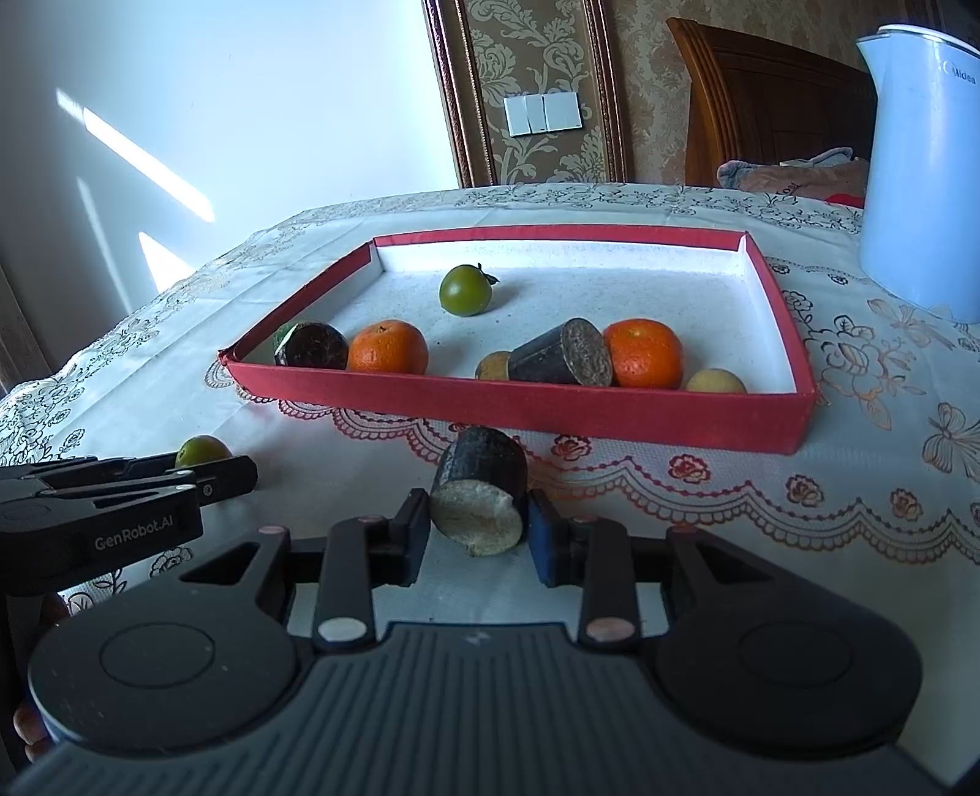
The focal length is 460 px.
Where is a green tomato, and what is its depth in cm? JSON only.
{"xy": [467, 288], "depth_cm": 29.2}
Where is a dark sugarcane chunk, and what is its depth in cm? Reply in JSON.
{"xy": [481, 476], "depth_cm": 13.3}
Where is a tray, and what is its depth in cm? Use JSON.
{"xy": [709, 283], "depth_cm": 28.8}
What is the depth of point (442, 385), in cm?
20.1
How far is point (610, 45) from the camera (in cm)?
82.0
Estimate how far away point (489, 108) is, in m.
0.841
